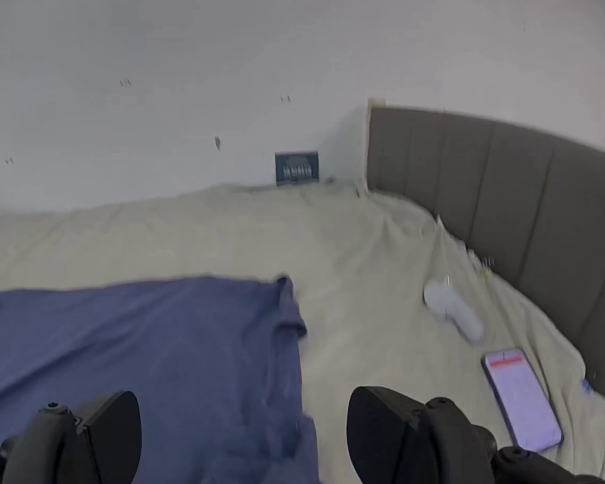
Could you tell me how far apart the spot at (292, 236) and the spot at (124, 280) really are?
38.0 centimetres

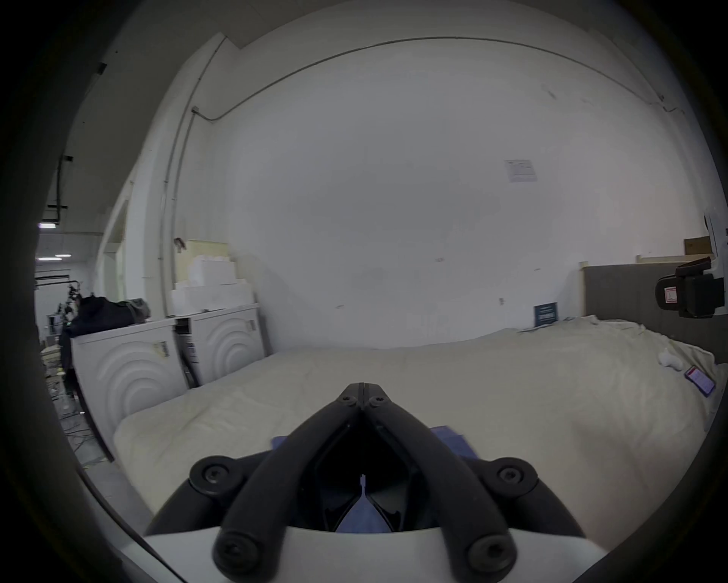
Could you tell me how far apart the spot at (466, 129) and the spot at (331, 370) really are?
165.6 centimetres

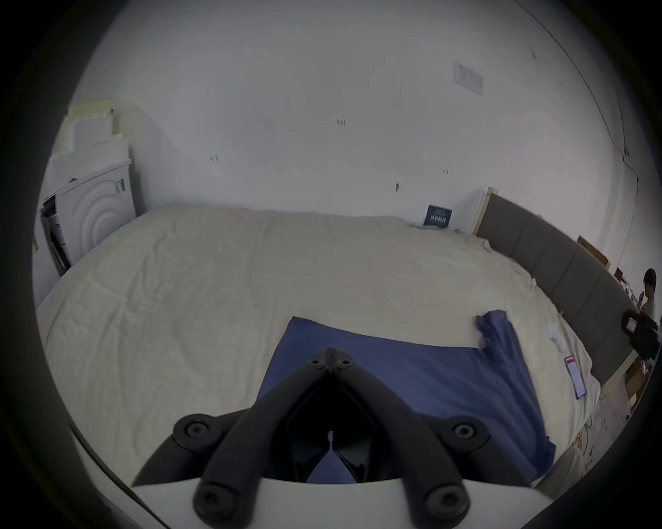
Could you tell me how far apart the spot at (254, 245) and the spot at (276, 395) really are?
57.6 centimetres

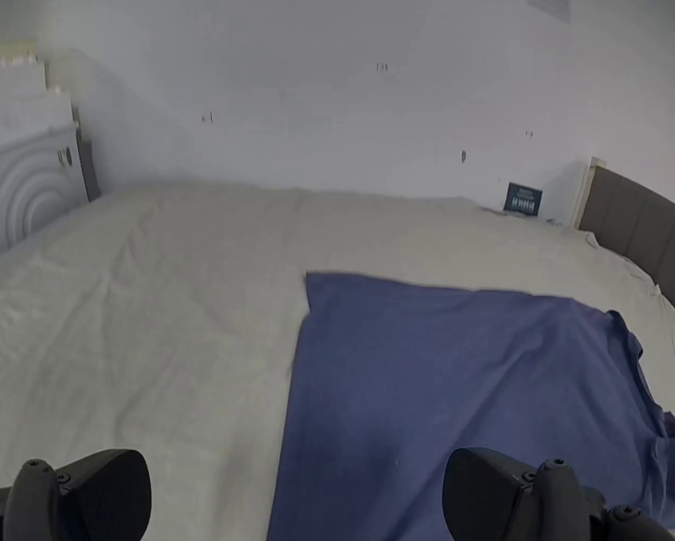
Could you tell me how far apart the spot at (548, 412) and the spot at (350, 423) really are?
26.3 centimetres

